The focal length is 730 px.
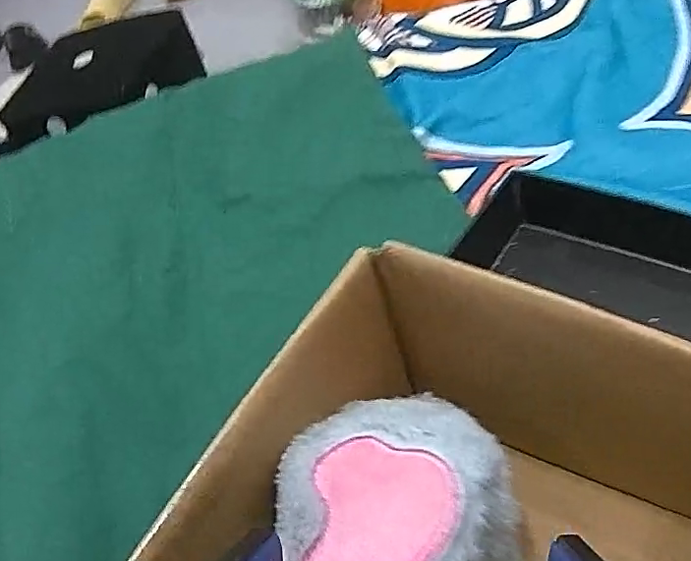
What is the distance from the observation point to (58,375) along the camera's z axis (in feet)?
1.25

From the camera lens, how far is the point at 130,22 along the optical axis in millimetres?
1194

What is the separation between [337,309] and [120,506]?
0.530 feet

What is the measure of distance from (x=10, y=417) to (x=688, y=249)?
35.9 centimetres

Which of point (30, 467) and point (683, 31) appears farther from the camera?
point (683, 31)

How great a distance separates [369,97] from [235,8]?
1281 millimetres

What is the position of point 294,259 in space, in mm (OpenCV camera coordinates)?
(-27, -11, 391)

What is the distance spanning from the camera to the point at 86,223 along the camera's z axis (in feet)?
1.52

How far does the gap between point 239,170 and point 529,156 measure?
178 millimetres

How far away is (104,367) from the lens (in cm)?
37.5

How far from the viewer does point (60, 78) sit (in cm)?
112.3

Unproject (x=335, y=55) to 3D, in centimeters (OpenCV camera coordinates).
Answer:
(-0.9, -16.4, 51.8)

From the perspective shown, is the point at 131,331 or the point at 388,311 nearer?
the point at 388,311

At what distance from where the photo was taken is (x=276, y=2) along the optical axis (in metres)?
1.57

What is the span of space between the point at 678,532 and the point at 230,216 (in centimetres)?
30.1

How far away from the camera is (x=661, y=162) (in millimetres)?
374

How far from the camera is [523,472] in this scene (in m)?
0.26

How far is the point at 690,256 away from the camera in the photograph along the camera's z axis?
12.21 inches

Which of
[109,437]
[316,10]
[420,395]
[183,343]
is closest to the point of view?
[420,395]

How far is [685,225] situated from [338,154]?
0.21 meters

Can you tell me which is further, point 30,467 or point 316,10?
point 316,10

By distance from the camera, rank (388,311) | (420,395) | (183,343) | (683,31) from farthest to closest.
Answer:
(683,31), (183,343), (420,395), (388,311)

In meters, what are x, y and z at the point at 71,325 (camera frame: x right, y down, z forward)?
(-0.159, 0.023, 0.404)
